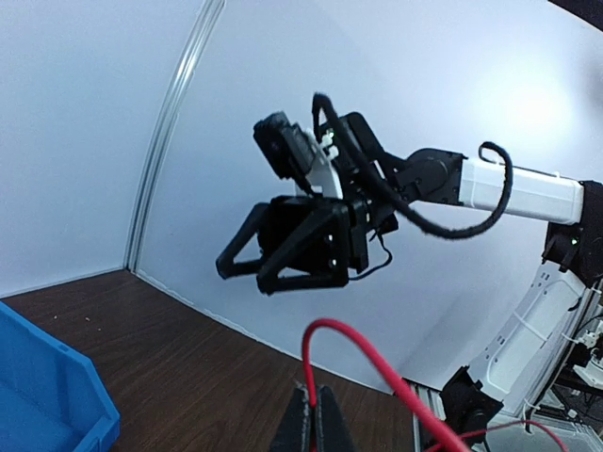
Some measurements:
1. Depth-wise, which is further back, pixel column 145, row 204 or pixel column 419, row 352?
pixel column 145, row 204
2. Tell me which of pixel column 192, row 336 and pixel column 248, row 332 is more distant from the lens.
pixel column 248, row 332
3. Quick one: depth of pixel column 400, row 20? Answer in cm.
55.0 centimetres
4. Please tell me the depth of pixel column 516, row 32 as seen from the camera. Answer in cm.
49.0 centimetres
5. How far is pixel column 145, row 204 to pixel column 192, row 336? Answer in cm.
36.2 centimetres
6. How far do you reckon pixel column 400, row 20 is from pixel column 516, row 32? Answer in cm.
26.4 centimetres
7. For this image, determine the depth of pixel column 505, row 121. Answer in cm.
52.3 centimetres
